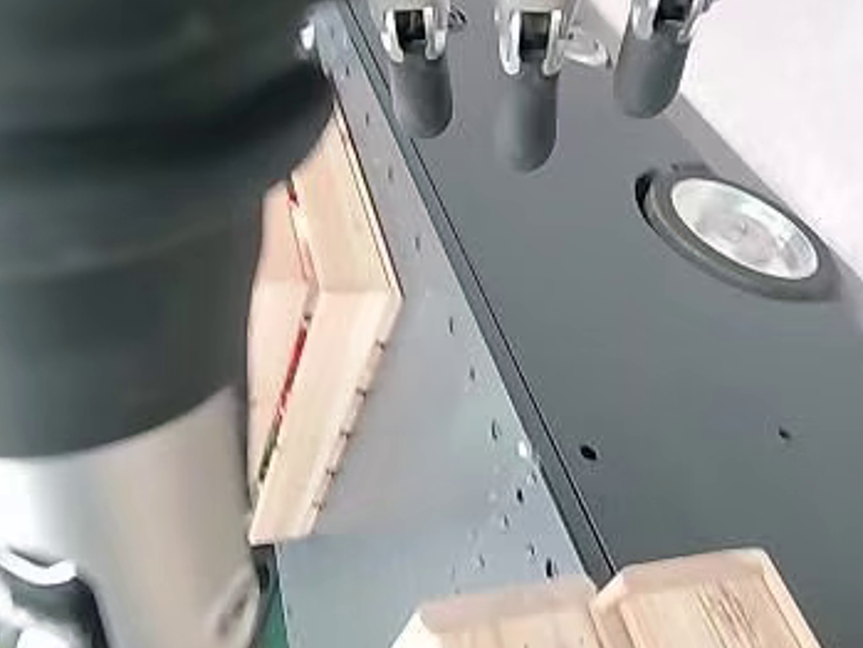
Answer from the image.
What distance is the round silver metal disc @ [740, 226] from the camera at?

29.4 inches

